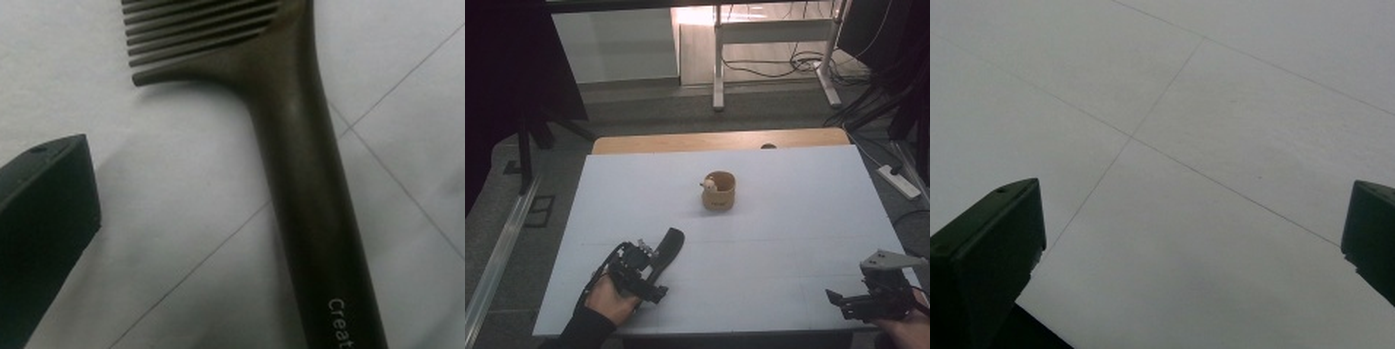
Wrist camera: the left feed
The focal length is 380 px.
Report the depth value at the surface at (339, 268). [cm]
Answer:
7.4 centimeters.
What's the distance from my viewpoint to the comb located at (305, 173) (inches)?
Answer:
3.3 inches.
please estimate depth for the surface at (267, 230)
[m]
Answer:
0.102 meters.
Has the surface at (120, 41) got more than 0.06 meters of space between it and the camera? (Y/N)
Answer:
Y.
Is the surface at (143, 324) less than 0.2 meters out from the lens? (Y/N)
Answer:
Y.
